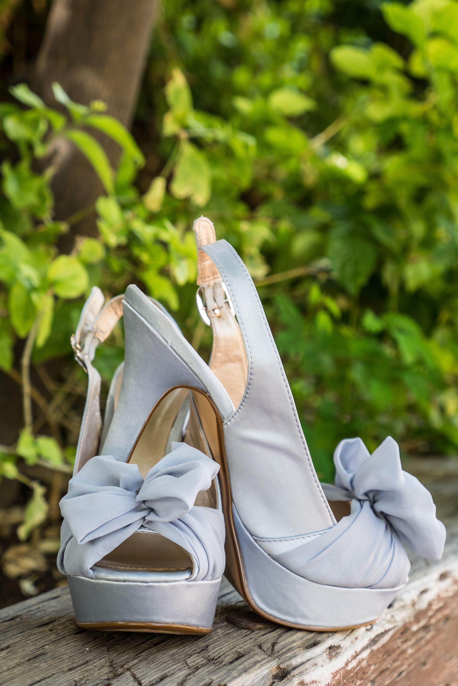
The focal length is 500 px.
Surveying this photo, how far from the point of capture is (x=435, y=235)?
113 centimetres

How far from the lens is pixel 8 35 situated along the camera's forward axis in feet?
4.96

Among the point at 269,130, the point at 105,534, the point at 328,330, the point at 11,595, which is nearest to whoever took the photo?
the point at 105,534

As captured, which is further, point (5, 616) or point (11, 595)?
point (11, 595)

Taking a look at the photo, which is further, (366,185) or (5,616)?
(366,185)

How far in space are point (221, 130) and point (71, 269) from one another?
0.44 metres

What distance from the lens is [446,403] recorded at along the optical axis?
3.86 ft

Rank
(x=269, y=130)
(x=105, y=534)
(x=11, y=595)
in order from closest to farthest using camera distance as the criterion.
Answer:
(x=105, y=534), (x=11, y=595), (x=269, y=130)

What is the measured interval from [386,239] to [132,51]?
635 mm

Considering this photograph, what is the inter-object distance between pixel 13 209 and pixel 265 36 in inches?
50.6

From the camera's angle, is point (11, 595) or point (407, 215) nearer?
point (11, 595)

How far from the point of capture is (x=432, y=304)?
121 centimetres

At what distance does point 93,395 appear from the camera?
471 mm

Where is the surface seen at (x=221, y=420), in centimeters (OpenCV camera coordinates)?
(-1, 7, 43)

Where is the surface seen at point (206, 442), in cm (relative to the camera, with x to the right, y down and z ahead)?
(-2, 9, 46)

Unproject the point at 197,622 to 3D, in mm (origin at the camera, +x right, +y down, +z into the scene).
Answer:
(-24, 213, 384)

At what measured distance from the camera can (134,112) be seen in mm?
1686

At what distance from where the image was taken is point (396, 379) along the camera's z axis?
1.01 meters

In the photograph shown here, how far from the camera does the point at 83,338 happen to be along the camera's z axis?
486mm

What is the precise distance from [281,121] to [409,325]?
0.56 m

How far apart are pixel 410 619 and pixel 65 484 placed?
0.73m

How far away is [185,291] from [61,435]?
0.45 meters

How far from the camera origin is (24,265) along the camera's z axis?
2.19 ft
